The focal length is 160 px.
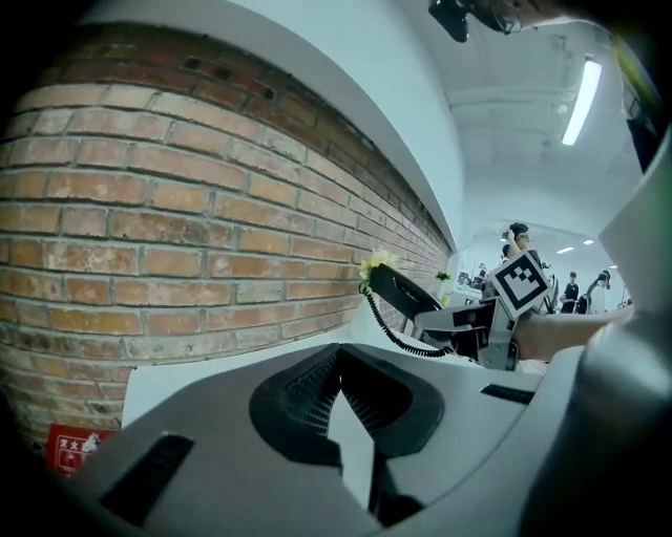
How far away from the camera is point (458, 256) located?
2347mm

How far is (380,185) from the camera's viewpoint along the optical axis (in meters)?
0.582

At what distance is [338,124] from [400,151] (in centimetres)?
23.2

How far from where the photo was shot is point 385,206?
0.636m

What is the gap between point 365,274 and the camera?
1.440ft

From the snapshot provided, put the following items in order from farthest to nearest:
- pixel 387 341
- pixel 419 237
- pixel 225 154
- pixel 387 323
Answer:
pixel 419 237 > pixel 387 323 > pixel 387 341 > pixel 225 154

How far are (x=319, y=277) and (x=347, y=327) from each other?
256 millimetres

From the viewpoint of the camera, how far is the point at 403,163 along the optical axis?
1.714 ft

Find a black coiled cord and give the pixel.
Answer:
(389,334)

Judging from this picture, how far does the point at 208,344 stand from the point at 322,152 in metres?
0.544

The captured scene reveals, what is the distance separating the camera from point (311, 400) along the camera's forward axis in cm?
7.2

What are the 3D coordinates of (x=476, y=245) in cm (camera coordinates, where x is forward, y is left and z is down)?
(323.4, -349.1, -56.6)

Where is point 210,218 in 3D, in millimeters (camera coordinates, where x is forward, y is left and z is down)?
(237, 233, -91)

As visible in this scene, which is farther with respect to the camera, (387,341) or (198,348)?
(387,341)

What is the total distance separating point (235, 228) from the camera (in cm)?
27.5

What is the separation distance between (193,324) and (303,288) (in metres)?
0.272

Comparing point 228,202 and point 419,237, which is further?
point 419,237

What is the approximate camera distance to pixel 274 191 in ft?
1.029
